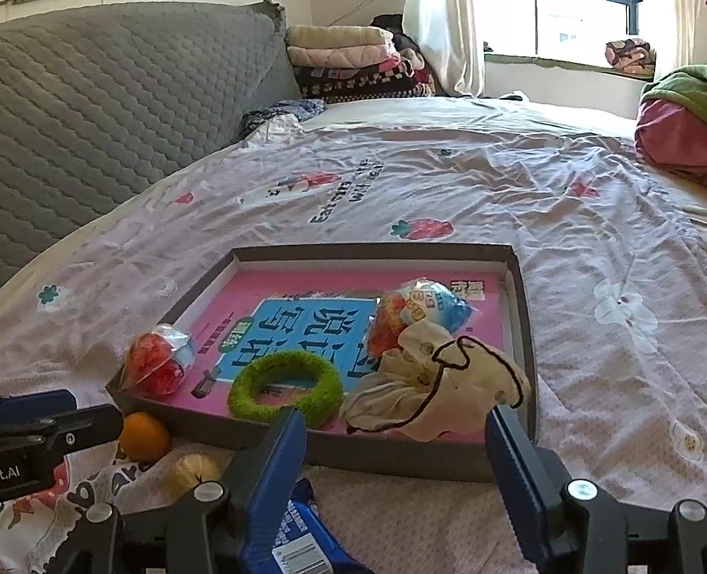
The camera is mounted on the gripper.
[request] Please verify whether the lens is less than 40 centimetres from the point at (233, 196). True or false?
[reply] false
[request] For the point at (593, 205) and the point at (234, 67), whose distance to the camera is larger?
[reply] the point at (234, 67)
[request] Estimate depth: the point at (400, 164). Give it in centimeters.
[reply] 68 centimetres
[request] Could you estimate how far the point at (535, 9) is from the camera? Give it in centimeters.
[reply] 241 centimetres
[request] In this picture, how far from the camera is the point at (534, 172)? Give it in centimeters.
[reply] 60 centimetres
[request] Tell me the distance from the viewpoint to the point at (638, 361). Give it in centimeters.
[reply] 23 centimetres
